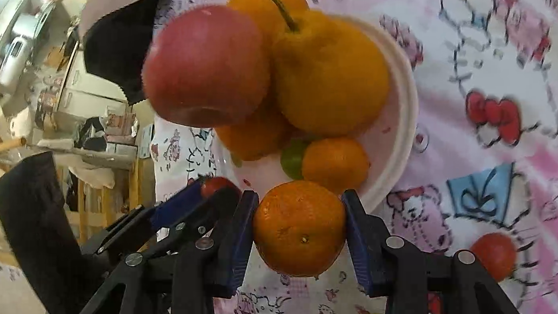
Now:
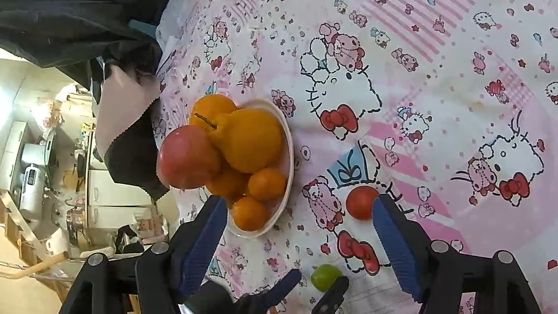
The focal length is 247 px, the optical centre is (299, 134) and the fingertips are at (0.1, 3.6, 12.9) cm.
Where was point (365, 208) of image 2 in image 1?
[502, 270]
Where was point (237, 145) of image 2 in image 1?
[330, 75]
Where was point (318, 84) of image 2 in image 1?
[469, 47]
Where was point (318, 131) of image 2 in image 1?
[452, 115]
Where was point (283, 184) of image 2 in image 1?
[365, 174]
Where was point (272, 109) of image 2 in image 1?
[382, 43]
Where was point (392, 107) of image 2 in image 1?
out of view
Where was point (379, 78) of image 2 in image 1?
out of view
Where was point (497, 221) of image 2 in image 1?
out of view
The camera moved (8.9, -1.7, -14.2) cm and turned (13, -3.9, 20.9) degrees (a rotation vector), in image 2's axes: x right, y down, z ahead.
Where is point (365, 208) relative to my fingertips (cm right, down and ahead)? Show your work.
Same point in image 1: (502, 270)
Lens distortion: too large to triangulate
Depth ≈ 20.8 cm
Right of the camera ≈ 6.0 cm
Down from the camera ≈ 6.7 cm
From the fingertips = (right, down, depth) - fingertips = (6.0, 6.7, 20.8) - (0.1, 3.6, 12.9) = (5.9, 3.1, 7.9) cm
Would the fingertips close on that exact spot? no
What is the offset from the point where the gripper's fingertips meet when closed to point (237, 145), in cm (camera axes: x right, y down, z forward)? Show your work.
Same point in image 1: (330, 75)
Lens distortion: small
Corrected for the turn = (330, 75) rotated by (-13, 3.9, -20.9) degrees = (333, 121)
Shift in x = 333 - 237 = 96 px
Pixels from centre = 333 - 299 = 34 px
Depth = (focal length * move right - pixels from centre * move ahead) / shift = (247 * 8.9 - 34 * (-14.2)) / 96 = (2198.3 - (-482.8)) / 96 = 2681.1 / 96 = 27.9 cm
Right of the camera = (x - centre x) * depth / focal length = (237 - 299) * 27.9 / 247 = -7.0 cm
Down from the camera = (y - centre y) * depth / focal length = (145 - 134) * 27.9 / 247 = 1.2 cm
From the fingertips = (right, down, depth) - fingertips = (-7.0, 1.2, 27.9) - (0.1, 3.6, 12.9) = (-7.1, -2.4, 15.0) cm
Would the fingertips close on that exact spot? no
